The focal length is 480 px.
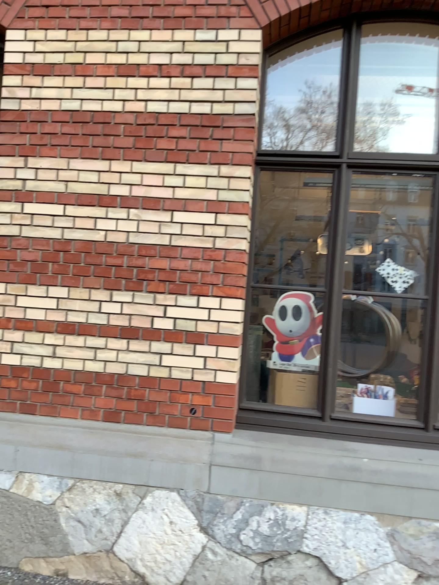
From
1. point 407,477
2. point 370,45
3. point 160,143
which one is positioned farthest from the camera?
point 370,45

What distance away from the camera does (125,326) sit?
2848 mm

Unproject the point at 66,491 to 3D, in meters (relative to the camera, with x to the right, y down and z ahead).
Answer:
(-0.87, 1.17, 2.76)

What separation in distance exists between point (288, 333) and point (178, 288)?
2.73 ft

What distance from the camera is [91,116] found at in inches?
114

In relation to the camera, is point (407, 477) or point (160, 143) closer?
point (407, 477)

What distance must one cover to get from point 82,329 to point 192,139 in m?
1.29

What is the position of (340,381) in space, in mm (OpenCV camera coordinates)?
(745, 583, 2957)

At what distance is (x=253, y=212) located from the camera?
9.78ft

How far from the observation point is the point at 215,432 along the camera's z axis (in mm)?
2775

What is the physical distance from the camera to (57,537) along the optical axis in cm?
278

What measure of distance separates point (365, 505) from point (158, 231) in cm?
189

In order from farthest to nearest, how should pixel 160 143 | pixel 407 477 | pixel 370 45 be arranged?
1. pixel 370 45
2. pixel 160 143
3. pixel 407 477

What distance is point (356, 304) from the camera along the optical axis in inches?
117

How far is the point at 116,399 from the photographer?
284cm

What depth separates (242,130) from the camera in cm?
281

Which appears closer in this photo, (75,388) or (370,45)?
(75,388)

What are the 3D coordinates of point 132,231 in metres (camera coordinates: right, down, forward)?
(-0.51, -0.33, 2.85)

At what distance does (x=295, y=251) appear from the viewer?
3.03 m

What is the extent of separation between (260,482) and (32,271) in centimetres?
181

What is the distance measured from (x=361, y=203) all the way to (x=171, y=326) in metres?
2.66

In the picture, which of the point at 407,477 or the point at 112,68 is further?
the point at 112,68

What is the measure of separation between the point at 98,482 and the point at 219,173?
6.20 feet
